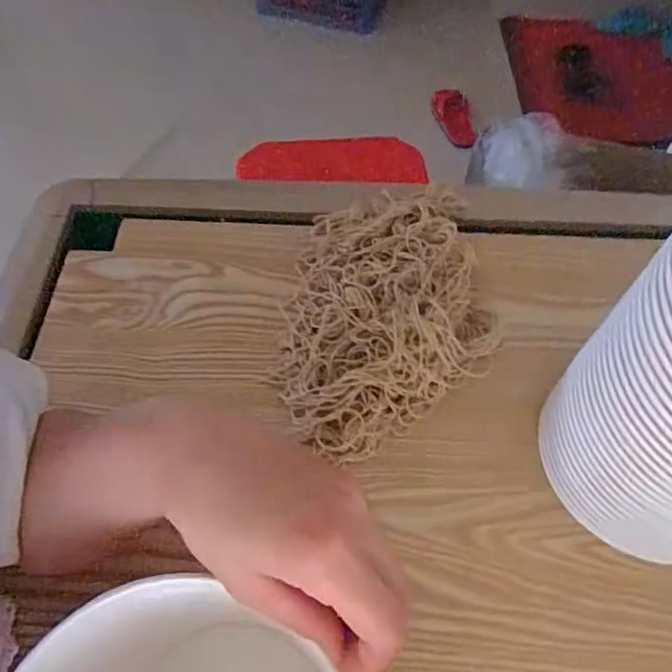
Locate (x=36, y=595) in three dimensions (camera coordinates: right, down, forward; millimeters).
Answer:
(-169, 147, 326)

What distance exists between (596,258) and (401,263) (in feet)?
0.638

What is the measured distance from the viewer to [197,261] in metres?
0.539

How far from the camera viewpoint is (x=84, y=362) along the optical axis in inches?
19.00

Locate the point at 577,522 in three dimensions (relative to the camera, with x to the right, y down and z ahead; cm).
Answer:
(17.6, 13.6, 42.1)

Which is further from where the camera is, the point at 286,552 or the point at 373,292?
the point at 373,292

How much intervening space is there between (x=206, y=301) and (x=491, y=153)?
600mm

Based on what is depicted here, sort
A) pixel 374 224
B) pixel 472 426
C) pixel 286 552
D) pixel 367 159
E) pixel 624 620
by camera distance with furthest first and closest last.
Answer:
pixel 367 159, pixel 374 224, pixel 472 426, pixel 624 620, pixel 286 552

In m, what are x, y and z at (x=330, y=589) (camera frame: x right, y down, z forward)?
(-0.002, 0.089, 0.202)

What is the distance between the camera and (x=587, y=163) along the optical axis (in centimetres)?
96.8

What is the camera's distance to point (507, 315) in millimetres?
519

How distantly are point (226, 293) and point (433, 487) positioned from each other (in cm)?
24.6

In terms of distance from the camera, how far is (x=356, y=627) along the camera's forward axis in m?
0.204

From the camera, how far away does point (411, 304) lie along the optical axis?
1.507 feet

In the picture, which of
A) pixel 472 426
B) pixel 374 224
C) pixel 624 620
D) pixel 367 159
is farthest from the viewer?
pixel 367 159

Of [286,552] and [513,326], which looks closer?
[286,552]

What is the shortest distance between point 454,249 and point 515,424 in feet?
0.516

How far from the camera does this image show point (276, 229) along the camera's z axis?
1.843ft

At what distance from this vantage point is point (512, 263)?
1.787ft

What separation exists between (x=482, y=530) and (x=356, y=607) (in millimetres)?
246

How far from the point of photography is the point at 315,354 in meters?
0.466

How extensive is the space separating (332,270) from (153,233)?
19.4 cm
